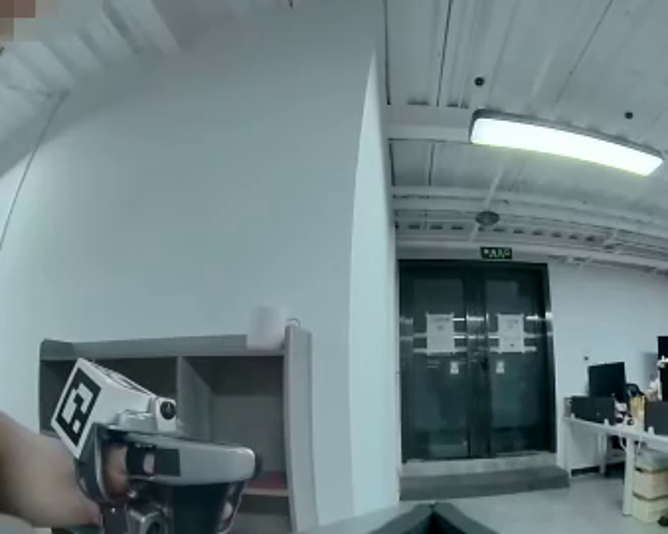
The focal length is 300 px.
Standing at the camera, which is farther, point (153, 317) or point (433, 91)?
point (433, 91)

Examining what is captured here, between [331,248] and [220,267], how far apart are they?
305 mm

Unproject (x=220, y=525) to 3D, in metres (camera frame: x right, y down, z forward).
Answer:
(-0.114, 0.203, 0.197)

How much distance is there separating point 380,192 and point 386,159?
531 millimetres

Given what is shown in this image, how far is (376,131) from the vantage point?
132.1cm

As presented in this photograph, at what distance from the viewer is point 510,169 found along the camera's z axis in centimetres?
219.4

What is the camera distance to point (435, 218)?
3.06 meters

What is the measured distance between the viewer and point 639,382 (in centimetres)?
223.7

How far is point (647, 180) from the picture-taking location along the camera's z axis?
1.74 m

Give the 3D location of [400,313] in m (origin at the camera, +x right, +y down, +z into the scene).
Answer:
(0.773, 0.537, 3.494)

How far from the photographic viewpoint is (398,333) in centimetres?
338.1

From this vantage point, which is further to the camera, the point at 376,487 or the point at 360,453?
the point at 376,487

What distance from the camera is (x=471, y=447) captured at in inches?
104.78

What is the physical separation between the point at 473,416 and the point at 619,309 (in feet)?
8.06

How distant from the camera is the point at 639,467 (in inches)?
43.51

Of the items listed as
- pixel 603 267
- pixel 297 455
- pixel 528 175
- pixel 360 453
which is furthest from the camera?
pixel 603 267

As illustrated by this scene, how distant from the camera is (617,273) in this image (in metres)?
2.87

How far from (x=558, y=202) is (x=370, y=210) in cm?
205.1

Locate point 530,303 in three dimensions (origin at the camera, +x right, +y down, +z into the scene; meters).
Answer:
(2.360, 0.339, 3.110)

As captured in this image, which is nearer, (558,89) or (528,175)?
(558,89)

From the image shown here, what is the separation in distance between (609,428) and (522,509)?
3.605 feet

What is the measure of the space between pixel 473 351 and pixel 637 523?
244.2cm

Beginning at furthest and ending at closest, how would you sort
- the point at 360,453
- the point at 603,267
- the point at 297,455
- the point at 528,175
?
the point at 603,267, the point at 528,175, the point at 360,453, the point at 297,455
